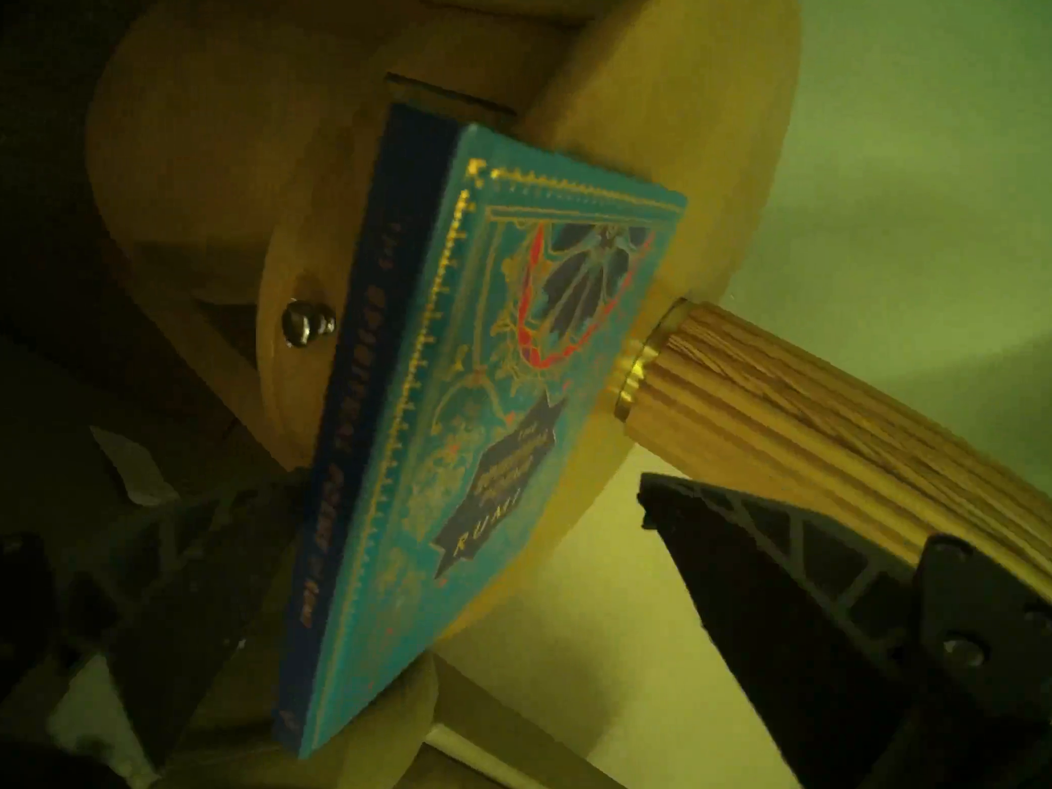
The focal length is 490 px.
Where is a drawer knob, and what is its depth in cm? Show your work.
Location: (301, 323)
Opposite edges: (282, 331), (332, 309)
Size in the image = √((332 − 282)² + (331 − 309)²) = 55 px
Real size ≈ 2.1 cm
Distance from the camera = focal length × real size ÷ size in the image = 490 × 2.1 ÷ 55 = 18.7 cm
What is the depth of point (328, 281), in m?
0.202
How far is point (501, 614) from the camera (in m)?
1.029
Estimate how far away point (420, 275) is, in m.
0.086
